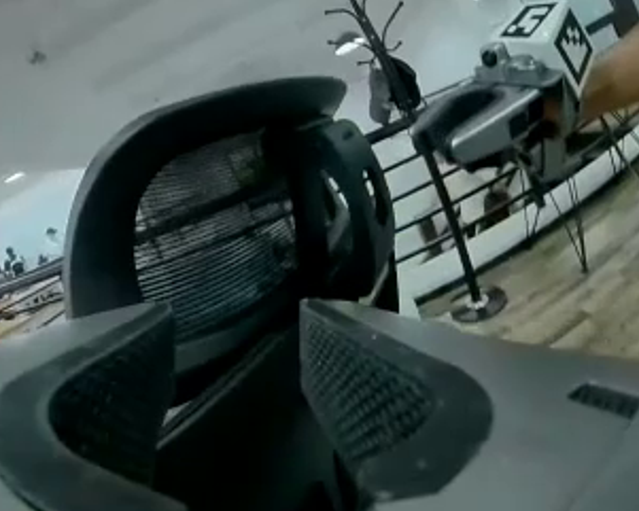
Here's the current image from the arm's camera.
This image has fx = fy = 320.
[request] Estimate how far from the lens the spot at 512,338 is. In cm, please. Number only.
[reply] 162.3
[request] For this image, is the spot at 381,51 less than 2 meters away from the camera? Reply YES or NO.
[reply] YES.
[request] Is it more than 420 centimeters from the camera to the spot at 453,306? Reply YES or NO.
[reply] NO.
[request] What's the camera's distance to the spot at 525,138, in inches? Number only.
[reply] 9.8
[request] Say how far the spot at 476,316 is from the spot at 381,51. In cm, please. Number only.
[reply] 156.0
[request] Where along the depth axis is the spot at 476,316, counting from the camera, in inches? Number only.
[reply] 74.2
